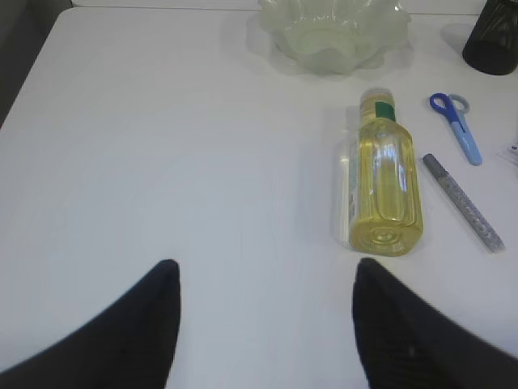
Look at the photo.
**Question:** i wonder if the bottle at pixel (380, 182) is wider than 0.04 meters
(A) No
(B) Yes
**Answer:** B

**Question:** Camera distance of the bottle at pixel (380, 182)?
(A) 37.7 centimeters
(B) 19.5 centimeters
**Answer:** A

